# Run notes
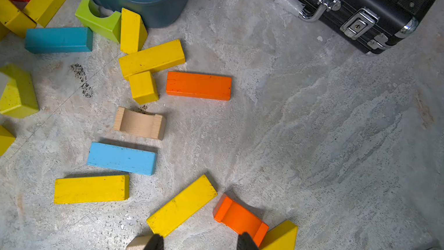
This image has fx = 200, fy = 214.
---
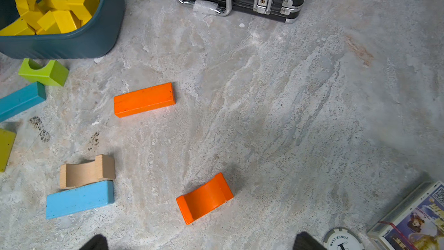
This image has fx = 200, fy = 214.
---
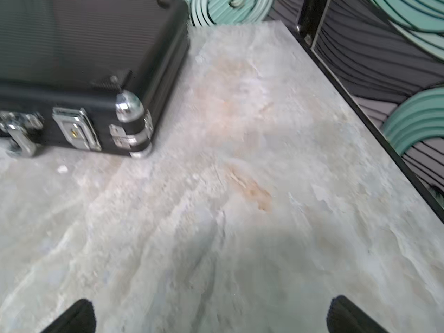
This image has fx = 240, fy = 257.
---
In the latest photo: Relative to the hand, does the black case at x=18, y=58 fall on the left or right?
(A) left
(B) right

A

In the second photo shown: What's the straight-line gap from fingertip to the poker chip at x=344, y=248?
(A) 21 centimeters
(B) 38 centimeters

A

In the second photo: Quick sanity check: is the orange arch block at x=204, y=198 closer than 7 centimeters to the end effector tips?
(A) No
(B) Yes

A

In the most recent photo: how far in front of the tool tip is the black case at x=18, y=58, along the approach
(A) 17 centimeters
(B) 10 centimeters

A

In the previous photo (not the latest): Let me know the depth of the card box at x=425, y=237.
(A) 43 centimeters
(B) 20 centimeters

B

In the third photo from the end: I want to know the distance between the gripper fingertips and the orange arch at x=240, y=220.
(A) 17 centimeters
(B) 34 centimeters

A

